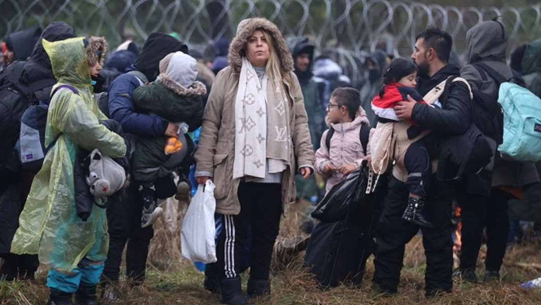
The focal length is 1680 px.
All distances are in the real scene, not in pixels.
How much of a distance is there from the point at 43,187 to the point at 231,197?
1.39m

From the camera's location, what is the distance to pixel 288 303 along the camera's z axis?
10202 millimetres

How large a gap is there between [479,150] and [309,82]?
8.07m

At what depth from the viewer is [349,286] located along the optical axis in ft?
36.7

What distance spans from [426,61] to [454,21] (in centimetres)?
3073

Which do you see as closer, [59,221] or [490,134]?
[59,221]

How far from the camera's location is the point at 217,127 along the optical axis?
403 inches

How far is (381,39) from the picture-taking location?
24021 mm

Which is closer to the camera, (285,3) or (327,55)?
(327,55)

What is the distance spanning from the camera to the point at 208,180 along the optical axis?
997 cm

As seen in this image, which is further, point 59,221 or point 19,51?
point 19,51

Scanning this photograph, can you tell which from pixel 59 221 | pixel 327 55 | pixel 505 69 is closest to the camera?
pixel 59 221

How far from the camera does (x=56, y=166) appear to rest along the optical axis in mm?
8889

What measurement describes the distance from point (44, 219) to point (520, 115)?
4405 mm

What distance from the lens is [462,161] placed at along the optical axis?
10316mm

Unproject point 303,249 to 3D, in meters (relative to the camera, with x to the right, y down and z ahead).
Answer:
(0.24, 0.70, 12.25)

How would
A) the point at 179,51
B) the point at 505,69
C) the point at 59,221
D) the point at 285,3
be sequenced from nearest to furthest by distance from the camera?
the point at 59,221
the point at 179,51
the point at 505,69
the point at 285,3

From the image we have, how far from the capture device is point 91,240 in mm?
9042

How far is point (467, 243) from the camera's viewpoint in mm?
12314

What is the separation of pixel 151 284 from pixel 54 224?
2.51 m

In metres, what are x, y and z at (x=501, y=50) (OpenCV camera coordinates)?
(1.70, -0.75, 12.39)

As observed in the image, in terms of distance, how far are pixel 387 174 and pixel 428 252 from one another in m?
0.60

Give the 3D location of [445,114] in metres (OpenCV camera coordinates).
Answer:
(1.07, -0.23, 10.24)
